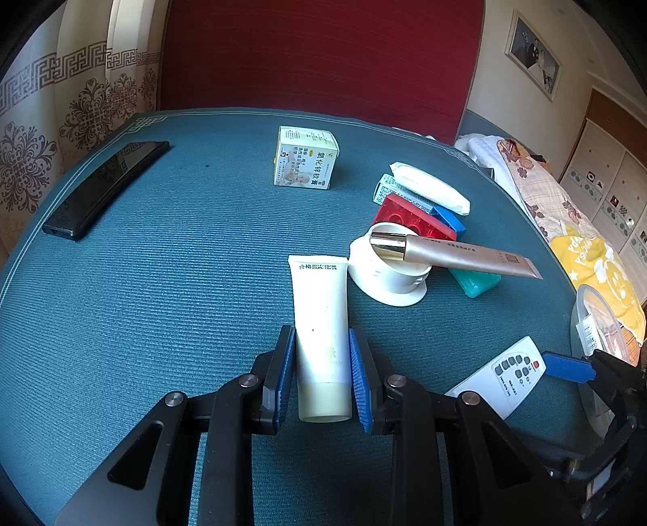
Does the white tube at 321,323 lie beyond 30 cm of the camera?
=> no
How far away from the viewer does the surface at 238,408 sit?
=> around 6.4 cm
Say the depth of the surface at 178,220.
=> around 17.1 cm
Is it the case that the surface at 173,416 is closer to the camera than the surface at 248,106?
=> yes
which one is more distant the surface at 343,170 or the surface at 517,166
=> the surface at 517,166
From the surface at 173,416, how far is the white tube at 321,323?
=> around 7.7 cm
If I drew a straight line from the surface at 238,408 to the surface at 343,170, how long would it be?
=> around 25.9 cm
